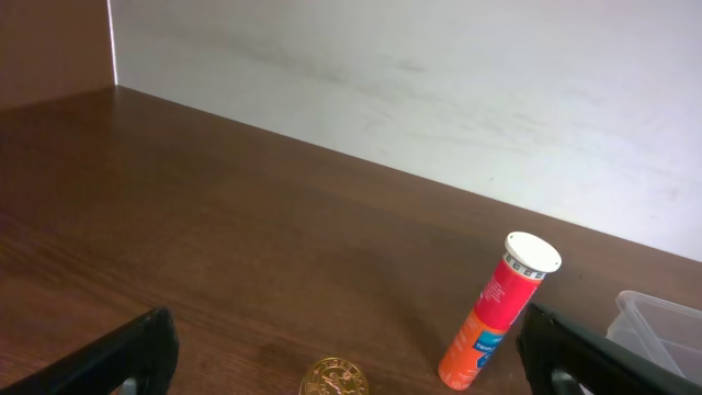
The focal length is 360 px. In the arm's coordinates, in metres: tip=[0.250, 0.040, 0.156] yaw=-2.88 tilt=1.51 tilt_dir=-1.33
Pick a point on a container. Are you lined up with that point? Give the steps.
Container: pixel (669, 324)
Going straight down, the gripper lands: below the image
Offset right in the image ≈ 0.275 m
Offset up in the image ≈ 0.123 m
Image right, in the arm's axes = (cos(yaw), sin(yaw)) = (cos(-2.88), sin(-2.88)) = (-0.966, -0.259)
Image up, in the arm's axes = (-sin(yaw), cos(yaw)) = (0.259, -0.966)
Move = offset right × image right + offset up × image up = 0.275 × (-0.966, -0.259) + 0.123 × (0.259, -0.966) = (-0.234, -0.190) m
Goal = tip + move = (0.250, 0.040) + (-0.234, -0.190) = (0.016, -0.150) m
Distance to move = √((-0.234)² + (-0.190)²) = 0.301 m
Lined up (within 0.02 m)? 0.301 ≥ 0.02, so no
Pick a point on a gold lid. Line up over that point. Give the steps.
Gold lid: pixel (335, 377)
Going straight down, the gripper lands: below the image
Offset right in the image ≈ 0.029 m
Offset up in the image ≈ 0.095 m
Image right, in the arm's axes = (cos(yaw), sin(yaw)) = (cos(-2.88), sin(-2.88)) = (-0.966, -0.259)
Image up, in the arm's axes = (-sin(yaw), cos(yaw)) = (0.259, -0.966)
Move = offset right × image right + offset up × image up = 0.029 × (-0.966, -0.259) + 0.095 × (0.259, -0.966) = (-0.003, -0.099) m
Goal = tip + move = (0.250, 0.040) + (-0.003, -0.099) = (0.247, -0.059) m
Distance to move = √((-0.003)² + (-0.099)²) = 0.099 m
Already lined up (within 0.02 m)? 0.099 ≥ 0.02, so no
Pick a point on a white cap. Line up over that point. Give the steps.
White cap: pixel (530, 250)
Going straight down, the gripper lands: below the image
Offset right in the image ≈ 0.119 m
Offset up in the image ≈ 0.104 m
Image right, in the arm's axes = (cos(yaw), sin(yaw)) = (cos(-2.88), sin(-2.88)) = (-0.966, -0.259)
Image up, in the arm's axes = (-sin(yaw), cos(yaw)) = (0.259, -0.966)
Move = offset right × image right + offset up × image up = 0.119 × (-0.966, -0.259) + 0.104 × (0.259, -0.966) = (-0.088, -0.131) m
Goal = tip + move = (0.250, 0.040) + (-0.088, -0.131) = (0.162, -0.091) m
Distance to move = √((-0.088)² + (-0.131)²) = 0.158 m
Already lined up (within 0.02 m)? 0.158 ≥ 0.02, so no
